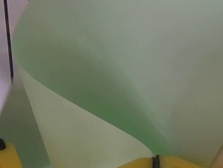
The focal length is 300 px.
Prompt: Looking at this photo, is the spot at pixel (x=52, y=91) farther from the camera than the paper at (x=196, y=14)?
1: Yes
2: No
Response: 1

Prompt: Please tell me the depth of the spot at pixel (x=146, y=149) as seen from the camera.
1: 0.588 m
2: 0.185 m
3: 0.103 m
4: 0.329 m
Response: 3

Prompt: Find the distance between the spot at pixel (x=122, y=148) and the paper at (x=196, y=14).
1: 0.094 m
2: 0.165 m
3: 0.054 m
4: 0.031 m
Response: 3

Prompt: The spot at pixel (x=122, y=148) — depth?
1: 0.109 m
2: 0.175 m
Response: 1

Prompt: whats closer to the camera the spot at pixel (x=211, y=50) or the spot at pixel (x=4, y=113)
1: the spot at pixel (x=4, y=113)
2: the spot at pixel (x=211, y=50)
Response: 2

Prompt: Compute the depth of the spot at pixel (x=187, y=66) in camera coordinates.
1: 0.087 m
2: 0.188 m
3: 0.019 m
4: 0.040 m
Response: 1

